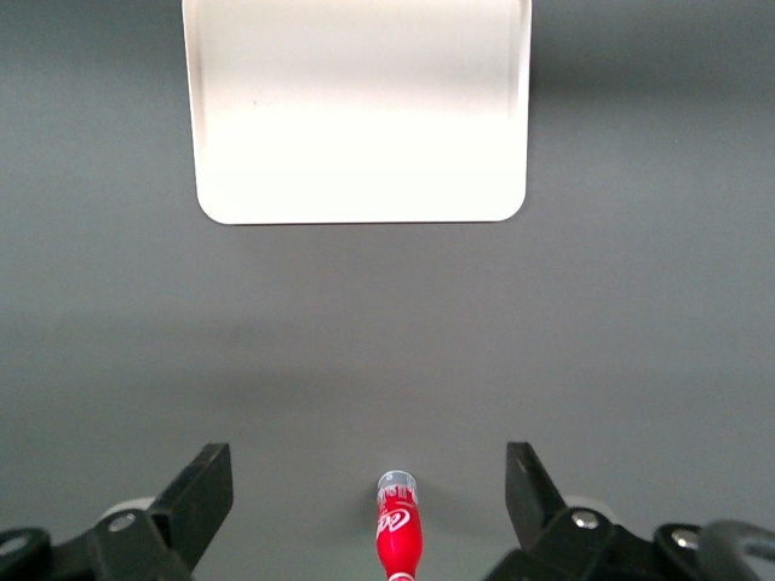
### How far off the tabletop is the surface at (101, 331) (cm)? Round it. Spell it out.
Zero centimetres

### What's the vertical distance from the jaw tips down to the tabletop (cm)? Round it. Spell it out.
Forty-one centimetres

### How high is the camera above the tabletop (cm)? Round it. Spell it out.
Fifty-six centimetres

